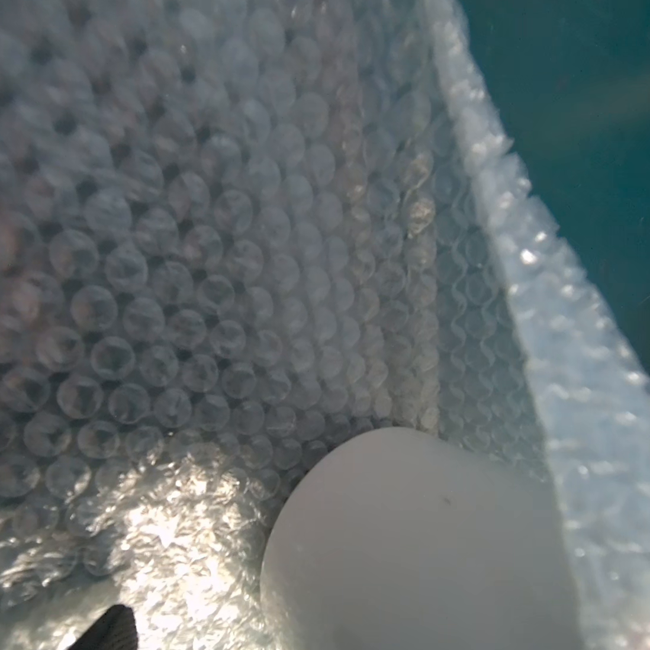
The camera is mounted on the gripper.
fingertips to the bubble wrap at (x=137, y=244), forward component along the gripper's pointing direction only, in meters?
0.024 meters
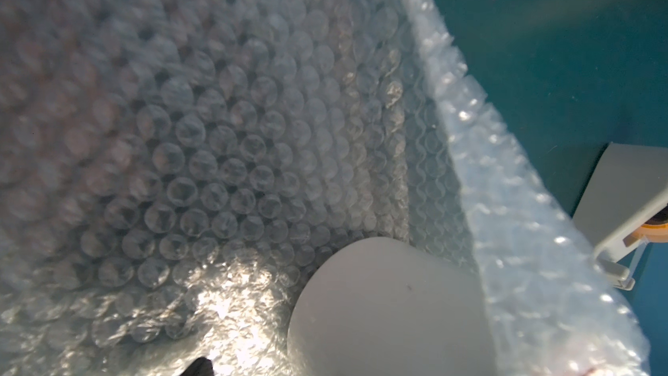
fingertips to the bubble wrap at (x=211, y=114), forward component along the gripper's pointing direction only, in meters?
0.029 meters
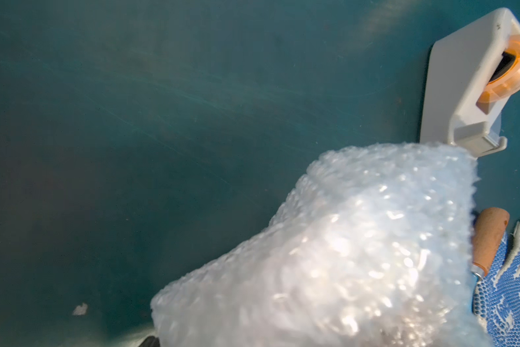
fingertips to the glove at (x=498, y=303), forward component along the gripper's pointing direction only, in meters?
0.108 meters
